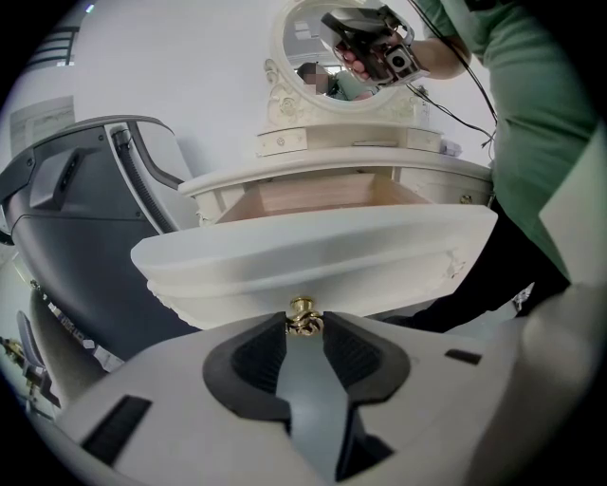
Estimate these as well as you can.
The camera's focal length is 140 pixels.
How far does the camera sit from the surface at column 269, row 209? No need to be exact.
Somewhere near 37 cm.
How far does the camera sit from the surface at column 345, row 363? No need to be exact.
Somewhere near 8 cm.
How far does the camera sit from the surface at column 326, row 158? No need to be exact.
Somewhere near 22 cm.
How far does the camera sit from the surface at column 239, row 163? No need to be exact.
Somewhere near 60 cm.
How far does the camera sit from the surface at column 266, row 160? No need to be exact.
Somewhere near 23 cm.
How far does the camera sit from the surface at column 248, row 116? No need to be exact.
Somewhere near 47 cm.
